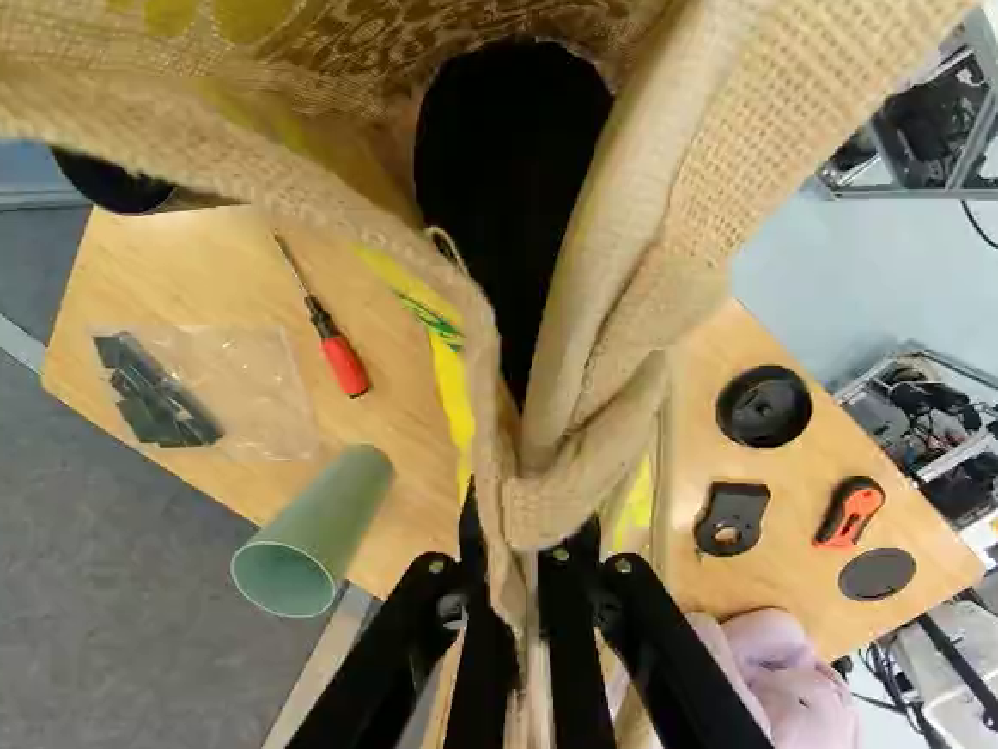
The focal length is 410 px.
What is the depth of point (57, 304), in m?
0.603
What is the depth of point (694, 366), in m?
0.424
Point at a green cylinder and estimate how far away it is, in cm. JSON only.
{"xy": [313, 529], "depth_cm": 35.6}
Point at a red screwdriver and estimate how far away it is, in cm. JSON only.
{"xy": [346, 363], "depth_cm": 43.0}
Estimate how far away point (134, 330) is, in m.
0.450
